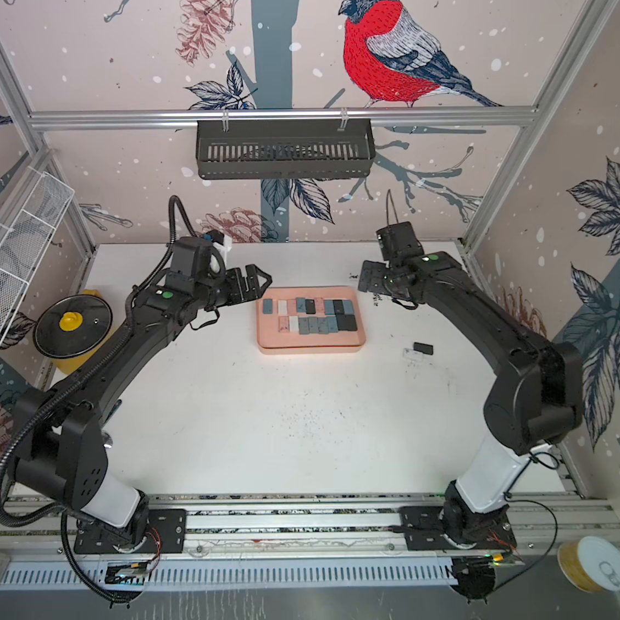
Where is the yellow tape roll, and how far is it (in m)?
(590, 564), 0.670 m
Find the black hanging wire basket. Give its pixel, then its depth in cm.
(238, 152), 107.8 cm
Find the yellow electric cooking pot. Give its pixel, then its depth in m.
(68, 327), 0.882 m
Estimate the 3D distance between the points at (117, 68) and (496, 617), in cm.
127.4
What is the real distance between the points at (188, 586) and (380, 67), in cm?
110.2
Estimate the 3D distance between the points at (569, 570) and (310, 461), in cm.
46.9
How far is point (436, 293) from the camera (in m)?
0.61
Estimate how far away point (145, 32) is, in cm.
83.4
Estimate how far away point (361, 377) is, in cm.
94.8
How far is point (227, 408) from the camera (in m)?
0.90
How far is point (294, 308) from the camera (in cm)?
107.0
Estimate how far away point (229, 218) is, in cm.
120.5
